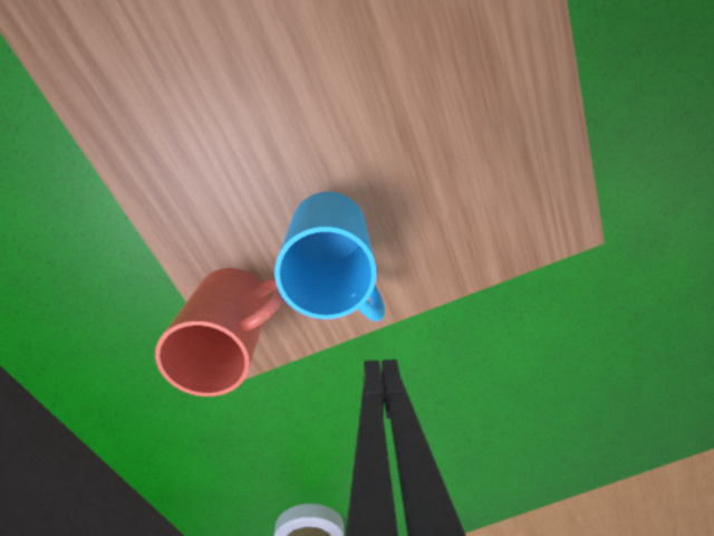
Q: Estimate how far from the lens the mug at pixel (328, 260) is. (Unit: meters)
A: Depth: 0.357 m.
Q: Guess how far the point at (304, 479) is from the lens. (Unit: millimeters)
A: Estimated at 478 mm.
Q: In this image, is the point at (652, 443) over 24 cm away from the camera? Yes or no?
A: yes
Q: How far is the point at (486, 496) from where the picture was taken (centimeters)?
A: It's 50.7 cm away.
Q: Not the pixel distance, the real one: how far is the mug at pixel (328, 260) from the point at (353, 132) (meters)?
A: Straight line: 0.114 m.
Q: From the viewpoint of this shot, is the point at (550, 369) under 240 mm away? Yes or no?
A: no
